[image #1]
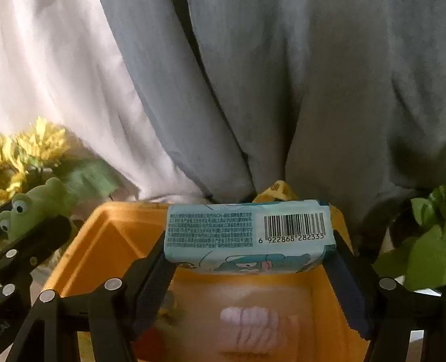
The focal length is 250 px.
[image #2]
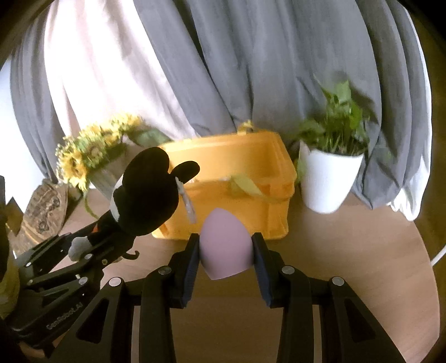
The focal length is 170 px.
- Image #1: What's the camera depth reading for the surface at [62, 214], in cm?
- 13.6 cm.
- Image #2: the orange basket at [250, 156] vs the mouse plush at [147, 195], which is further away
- My answer is the orange basket.
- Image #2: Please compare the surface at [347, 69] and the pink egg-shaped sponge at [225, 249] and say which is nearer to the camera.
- The pink egg-shaped sponge at [225, 249].
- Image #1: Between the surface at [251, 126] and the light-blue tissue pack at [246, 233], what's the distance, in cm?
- roughly 19.7 cm
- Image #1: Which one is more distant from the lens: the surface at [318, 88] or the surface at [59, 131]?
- The surface at [59, 131] is deeper.
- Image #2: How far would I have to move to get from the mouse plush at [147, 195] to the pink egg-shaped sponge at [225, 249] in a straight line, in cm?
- Just about 6.3 cm.
